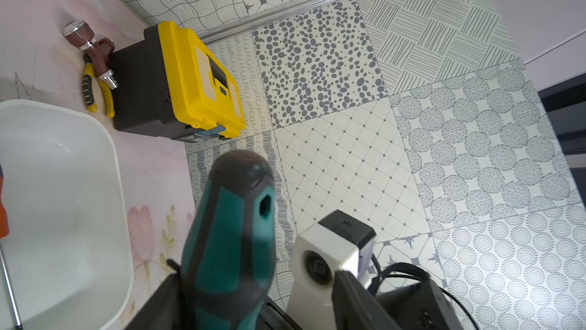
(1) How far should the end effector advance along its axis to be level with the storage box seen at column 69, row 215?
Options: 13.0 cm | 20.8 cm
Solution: 20.8 cm
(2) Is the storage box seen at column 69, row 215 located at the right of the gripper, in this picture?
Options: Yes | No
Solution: No
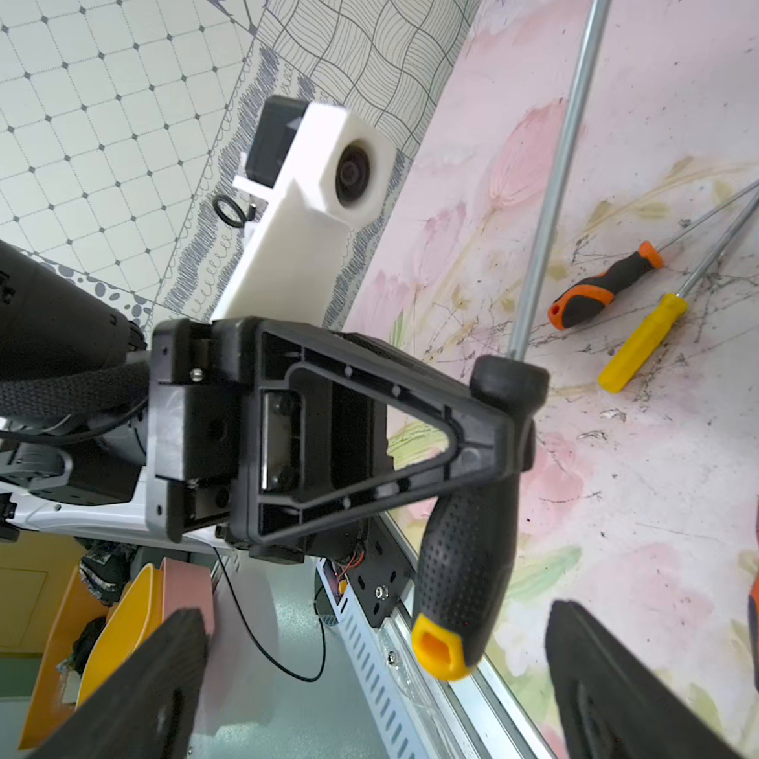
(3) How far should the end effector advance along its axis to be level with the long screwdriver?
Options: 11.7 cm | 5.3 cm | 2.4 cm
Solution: 2.4 cm
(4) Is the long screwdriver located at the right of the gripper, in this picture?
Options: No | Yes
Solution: Yes
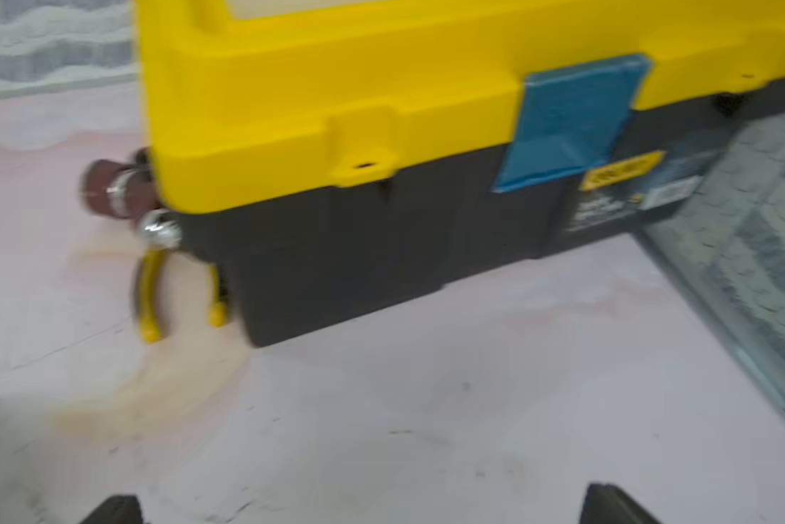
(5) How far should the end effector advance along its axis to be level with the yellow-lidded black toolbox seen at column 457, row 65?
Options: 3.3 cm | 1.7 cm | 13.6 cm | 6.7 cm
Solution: 13.6 cm
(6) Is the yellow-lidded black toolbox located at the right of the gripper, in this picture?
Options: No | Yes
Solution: Yes
